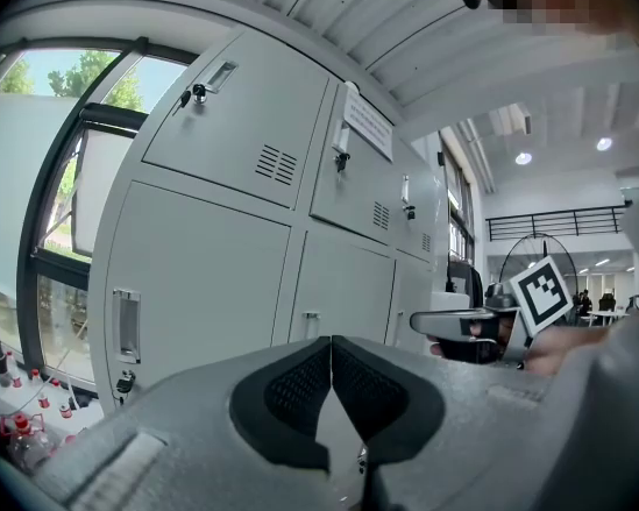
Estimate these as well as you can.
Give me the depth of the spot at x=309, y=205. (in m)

0.327

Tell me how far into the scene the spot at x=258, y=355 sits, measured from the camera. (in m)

0.083

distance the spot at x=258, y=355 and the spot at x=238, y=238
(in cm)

21.4

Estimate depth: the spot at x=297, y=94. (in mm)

310

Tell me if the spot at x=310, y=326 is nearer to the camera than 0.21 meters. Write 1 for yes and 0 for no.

0

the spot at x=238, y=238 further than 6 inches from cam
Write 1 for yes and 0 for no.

1

